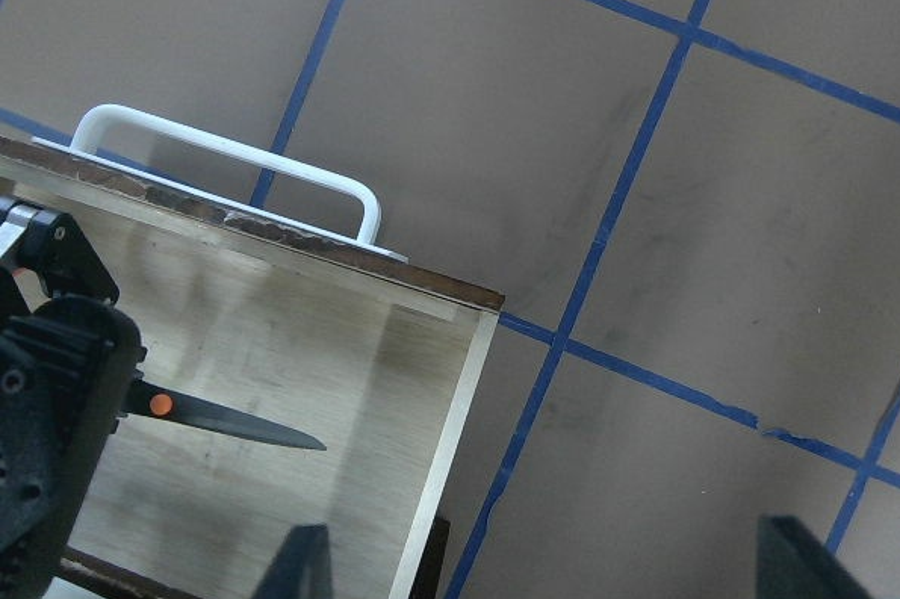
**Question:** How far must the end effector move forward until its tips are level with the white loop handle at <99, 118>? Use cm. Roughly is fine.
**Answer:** 22 cm along the approach axis.

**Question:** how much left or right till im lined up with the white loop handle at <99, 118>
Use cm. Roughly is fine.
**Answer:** Looks like 22 cm left.

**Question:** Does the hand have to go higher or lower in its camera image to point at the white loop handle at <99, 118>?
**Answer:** Up, in the image.

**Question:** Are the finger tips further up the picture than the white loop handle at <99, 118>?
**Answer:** No.

